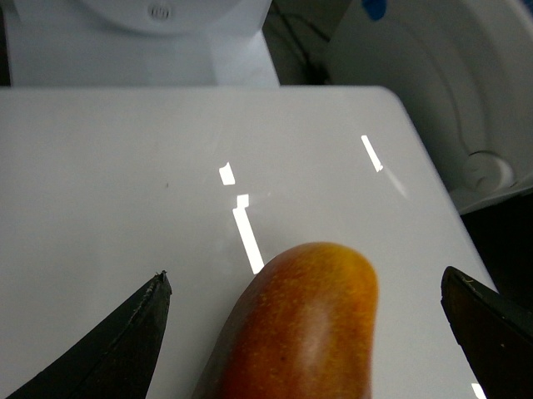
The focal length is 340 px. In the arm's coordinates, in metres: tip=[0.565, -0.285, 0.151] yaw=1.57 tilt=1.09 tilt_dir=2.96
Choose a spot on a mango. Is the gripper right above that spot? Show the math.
Mango: at (295, 340)
Going straight down, the gripper lands at: (275, 304)
Gap right in the image ≈ 0.007 m
Gap up in the image ≈ -0.012 m
Image right, in the arm's axes = (cos(yaw), sin(yaw)) = (cos(1.57), sin(1.57)) = (0.001, 1.000)
Image up, in the arm's axes = (-sin(yaw), cos(yaw)) = (-1.000, 0.001)
Move = gap right * image right + gap up * image up = 0.007 * (0.001, 1.000) + (-0.012) * (-1.000, 0.001) = (0.012, 0.007) m
Goal = tip + move = (0.565, -0.285) + (0.012, 0.007) = (0.577, -0.278) m
Distance to move = sqrt(0.012^2 + 0.007^2) = 0.014 m
Lined up (within 0.02 m)? 0.014 < 0.02, so yes
